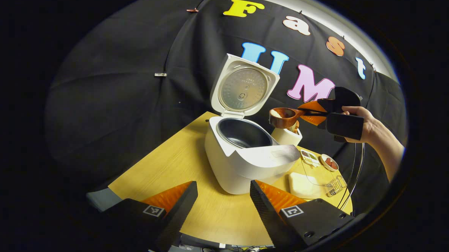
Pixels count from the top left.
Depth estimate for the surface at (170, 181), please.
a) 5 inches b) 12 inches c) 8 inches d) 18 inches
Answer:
b
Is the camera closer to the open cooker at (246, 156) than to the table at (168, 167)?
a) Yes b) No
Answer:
a
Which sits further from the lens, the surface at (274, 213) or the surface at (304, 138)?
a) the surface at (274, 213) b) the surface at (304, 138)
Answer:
b
